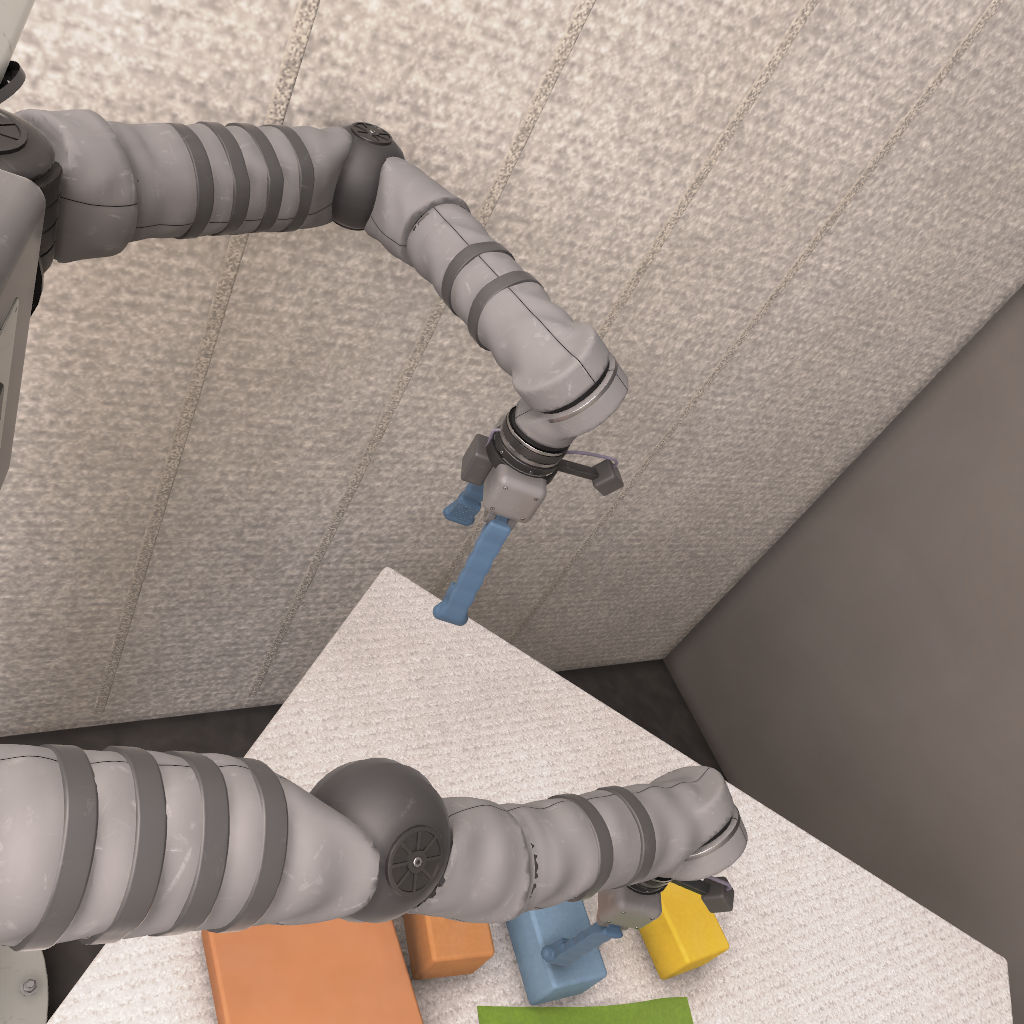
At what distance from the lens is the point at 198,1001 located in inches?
33.60

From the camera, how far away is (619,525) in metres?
1.869

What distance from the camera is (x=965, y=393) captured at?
5.992 feet

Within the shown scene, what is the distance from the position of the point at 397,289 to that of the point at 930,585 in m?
1.282

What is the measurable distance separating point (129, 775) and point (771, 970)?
94.9 centimetres

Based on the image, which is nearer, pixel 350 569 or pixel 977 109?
pixel 977 109

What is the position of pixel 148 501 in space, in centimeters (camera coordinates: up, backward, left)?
(1.5, -131.7, 51.0)

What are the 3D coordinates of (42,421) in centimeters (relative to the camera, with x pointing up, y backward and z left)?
(11.0, -114.1, 57.1)

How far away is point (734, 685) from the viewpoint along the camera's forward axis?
2.313 metres

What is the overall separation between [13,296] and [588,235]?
2.673ft

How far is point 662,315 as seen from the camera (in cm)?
142.0

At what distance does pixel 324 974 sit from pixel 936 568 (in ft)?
4.792

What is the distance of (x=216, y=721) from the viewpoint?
1838 mm

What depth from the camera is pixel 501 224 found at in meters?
1.170

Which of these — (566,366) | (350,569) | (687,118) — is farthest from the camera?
(350,569)

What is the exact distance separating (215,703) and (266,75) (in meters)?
1.248

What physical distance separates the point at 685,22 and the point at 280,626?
3.819 feet

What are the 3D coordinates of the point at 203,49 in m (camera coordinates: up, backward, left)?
(0.433, -0.878, 0.289)

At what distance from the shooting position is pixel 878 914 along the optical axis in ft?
4.211

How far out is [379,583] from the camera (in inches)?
50.61

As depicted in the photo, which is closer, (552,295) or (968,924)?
(552,295)

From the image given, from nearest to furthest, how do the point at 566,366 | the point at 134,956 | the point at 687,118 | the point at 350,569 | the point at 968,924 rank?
1. the point at 566,366
2. the point at 134,956
3. the point at 687,118
4. the point at 350,569
5. the point at 968,924
